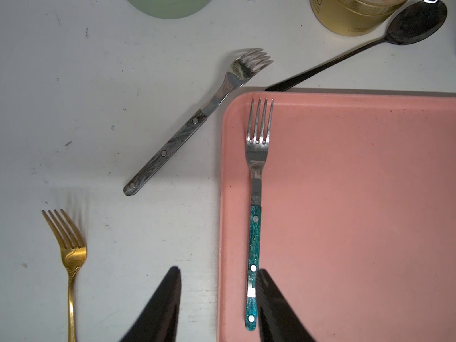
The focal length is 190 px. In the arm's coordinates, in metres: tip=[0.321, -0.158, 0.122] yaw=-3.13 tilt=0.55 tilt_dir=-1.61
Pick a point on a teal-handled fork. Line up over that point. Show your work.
Teal-handled fork: at (256, 143)
Going straight down, the gripper lands at: (216, 226)
Gap right in the picture ≈ 0.042 m
Gap up in the picture ≈ 0.083 m
Picture right, in the arm's axes = (cos(yaw), sin(yaw)) = (cos(-3.13), sin(-3.13)) = (-1.000, -0.012)
Picture up, in the arm's axes = (-sin(yaw), cos(yaw)) = (0.012, -1.000)
Move = gap right · picture right + gap up · picture up = 0.042 · (-1.000, -0.012) + 0.083 · (0.012, -1.000) = (-0.041, -0.084) m
Target = tip + move = (0.321, -0.158) + (-0.041, -0.084) = (0.280, -0.242) m
Length of the move = √((-0.041)² + (-0.084)²) = 0.093 m
Already lined up (within 0.02 m)? 0.093 ≥ 0.02, so no
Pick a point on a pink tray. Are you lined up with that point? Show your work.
Pink tray: at (379, 227)
Going straight down, the gripper lands at: (216, 226)
Gap right in the picture ≈ 0.175 m
Gap up in the picture ≈ -0.002 m
Picture right, in the arm's axes = (cos(yaw), sin(yaw)) = (cos(-3.13), sin(-3.13)) = (-1.000, -0.012)
Picture up, in the arm's axes = (-sin(yaw), cos(yaw)) = (0.012, -1.000)
Move = gap right · picture right + gap up · picture up = 0.175 · (-1.000, -0.012) + (-0.002) · (0.012, -1.000) = (-0.175, 0.000) m
Target = tip + move = (0.321, -0.158) + (-0.175, 0.000) = (0.146, -0.158) m
Length of the move = √((-0.175)² + 0.000²) = 0.175 m
Lined up (within 0.02 m)? 0.175 ≥ 0.02, so no
